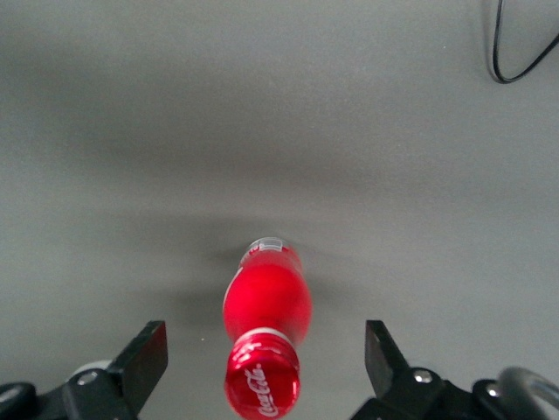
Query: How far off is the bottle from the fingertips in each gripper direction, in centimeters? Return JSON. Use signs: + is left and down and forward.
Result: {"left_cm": -0.2, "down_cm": -0.8, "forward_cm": 1.0}
